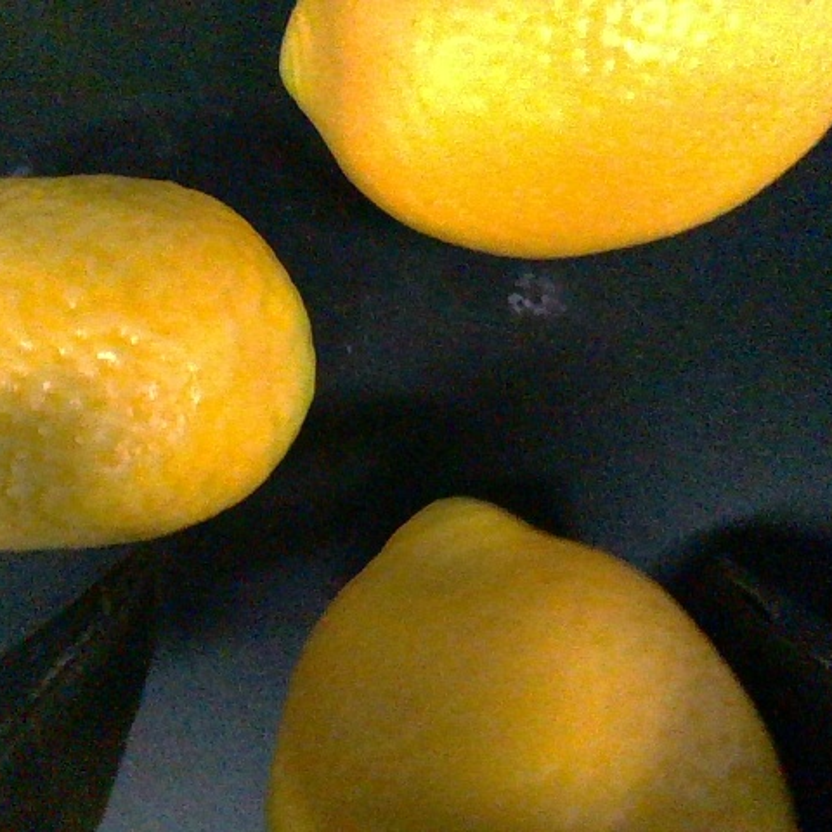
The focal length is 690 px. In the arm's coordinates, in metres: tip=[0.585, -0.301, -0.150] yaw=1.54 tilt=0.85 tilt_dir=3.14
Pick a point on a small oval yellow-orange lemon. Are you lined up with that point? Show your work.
Small oval yellow-orange lemon: at (510, 694)
Going straight down, the gripper lands at: (424, 579)
Gap right in the picture ≈ 0.007 m
Gap up in the picture ≈ -0.014 m
Picture right, in the arm's axes = (cos(yaw), sin(yaw)) = (cos(1.54), sin(1.54)) = (0.031, 1.000)
Picture up, in the arm's axes = (-sin(yaw), cos(yaw)) = (-1.000, 0.031)
Move = gap right × picture right + gap up × picture up = 0.007 × (0.031, 1.000) + (-0.014) × (-1.000, 0.031) = (0.014, 0.007) m
Goal = tip + move = (0.585, -0.301) + (0.014, 0.007) = (0.599, -0.294) m
Distance to move = √(0.014² + 0.007²) = 0.016 m
Lined up (within 0.02 m)? 0.016 < 0.02, so yes
